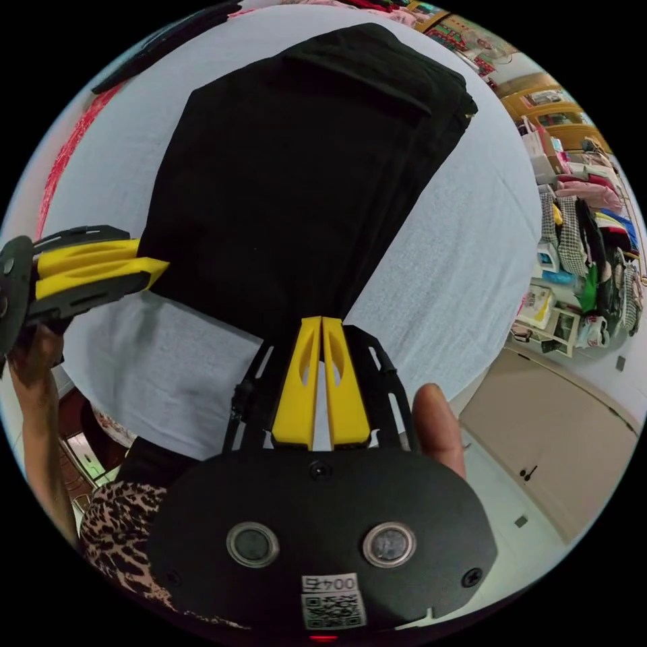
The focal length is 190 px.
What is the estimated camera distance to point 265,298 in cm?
19.3

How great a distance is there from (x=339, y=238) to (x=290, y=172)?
8.8cm

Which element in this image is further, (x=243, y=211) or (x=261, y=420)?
(x=243, y=211)

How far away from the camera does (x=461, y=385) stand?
313 millimetres

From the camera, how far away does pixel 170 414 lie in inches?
9.11

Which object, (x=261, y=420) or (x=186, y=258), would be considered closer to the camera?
(x=261, y=420)

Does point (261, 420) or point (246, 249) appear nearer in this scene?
point (261, 420)

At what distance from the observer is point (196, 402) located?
23.2cm

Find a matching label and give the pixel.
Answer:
(333, 601)

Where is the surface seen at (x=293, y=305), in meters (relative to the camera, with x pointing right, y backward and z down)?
(-0.034, -0.201, -0.027)

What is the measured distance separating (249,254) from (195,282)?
2.81 inches

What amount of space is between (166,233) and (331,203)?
0.188 metres

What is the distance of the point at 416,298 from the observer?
0.238 metres

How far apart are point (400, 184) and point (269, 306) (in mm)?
211

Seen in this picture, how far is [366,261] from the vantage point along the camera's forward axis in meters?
0.200

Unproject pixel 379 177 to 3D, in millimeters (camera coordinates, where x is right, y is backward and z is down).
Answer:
(61, -166, -172)

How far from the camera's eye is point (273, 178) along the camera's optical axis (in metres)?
0.151

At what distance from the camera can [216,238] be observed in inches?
6.48
